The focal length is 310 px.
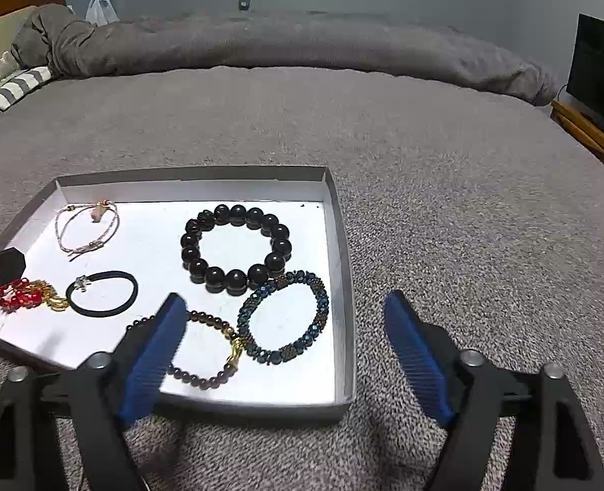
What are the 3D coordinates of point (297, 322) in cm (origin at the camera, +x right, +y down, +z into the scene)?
(-0.2, 4.7, 18.6)

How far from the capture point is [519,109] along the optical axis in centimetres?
55.8

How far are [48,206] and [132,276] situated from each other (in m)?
0.157

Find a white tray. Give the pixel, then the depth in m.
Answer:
[196, 185], 0.261 m

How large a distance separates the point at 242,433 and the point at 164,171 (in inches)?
8.70

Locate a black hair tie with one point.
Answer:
(105, 311)

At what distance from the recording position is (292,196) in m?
0.267

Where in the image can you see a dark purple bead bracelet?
(196, 379)

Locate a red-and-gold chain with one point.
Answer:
(29,294)

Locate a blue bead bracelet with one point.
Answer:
[286, 354]

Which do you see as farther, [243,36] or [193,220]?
[243,36]

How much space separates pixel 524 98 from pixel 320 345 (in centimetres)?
88.0

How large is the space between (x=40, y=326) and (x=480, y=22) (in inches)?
106.11

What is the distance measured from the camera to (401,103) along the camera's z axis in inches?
19.29

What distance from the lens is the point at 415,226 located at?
10.16 inches

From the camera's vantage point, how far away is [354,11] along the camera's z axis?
5.442 ft

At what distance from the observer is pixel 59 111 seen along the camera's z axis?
0.493 metres

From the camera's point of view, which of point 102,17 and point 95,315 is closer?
point 95,315

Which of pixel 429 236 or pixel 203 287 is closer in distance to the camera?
pixel 203 287

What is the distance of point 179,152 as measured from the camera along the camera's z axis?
1.131ft

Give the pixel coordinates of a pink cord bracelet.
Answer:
(100, 210)

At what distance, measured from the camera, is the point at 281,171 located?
255 mm

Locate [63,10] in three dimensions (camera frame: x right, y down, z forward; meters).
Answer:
(-0.866, -0.841, 0.620)
